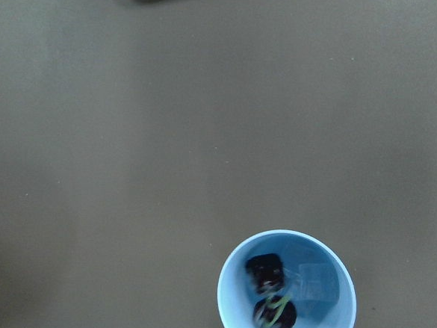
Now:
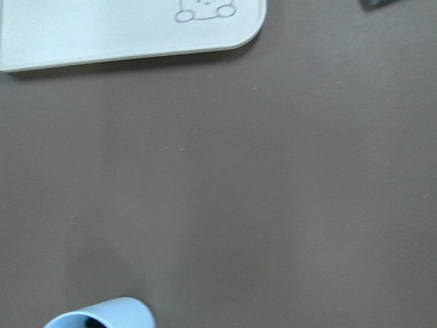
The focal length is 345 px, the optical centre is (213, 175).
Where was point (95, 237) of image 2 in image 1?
[277, 168]
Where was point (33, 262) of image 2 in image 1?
[198, 202]
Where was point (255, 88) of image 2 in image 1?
out of view
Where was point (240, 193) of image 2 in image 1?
out of view
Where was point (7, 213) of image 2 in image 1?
[163, 147]
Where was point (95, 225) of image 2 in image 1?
[277, 152]
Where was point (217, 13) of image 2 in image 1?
out of view
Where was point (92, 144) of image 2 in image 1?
[266, 56]
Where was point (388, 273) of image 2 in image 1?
out of view
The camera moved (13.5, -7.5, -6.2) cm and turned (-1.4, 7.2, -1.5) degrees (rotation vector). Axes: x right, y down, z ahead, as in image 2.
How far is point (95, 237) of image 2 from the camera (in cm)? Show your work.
Match in image 1: (277, 168)
Lens distortion: small
Corrected for the turn = (277, 168) rotated by (1.4, -7.2, 1.5) degrees = (233, 161)
Parallax in x = 233 - 95 = 138 px
Pixels from centre = 233 - 213 = 20 px
Depth = (focal length * move right - pixels from centre * move ahead) / parallax = (345 * 13.5 - 20 * (-6.2)) / 138 = (4657.5 - (-124)) / 138 = 4781.5 / 138 = 34.6 cm
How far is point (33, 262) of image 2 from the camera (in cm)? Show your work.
Match in image 1: (198, 202)
Lens distortion: small
Corrected for the turn = (198, 202) rotated by (1.4, -7.2, 1.5) degrees = (154, 193)
Parallax in x = 154 - 33 = 121 px
Pixels from centre = 154 - 213 = -59 px
Depth = (focal length * move right - pixels from centre * move ahead) / parallax = (345 * 13.5 - (-59) * (-6.2)) / 121 = (4657.5 - 365.8) / 121 = 4291.7 / 121 = 35.5 cm
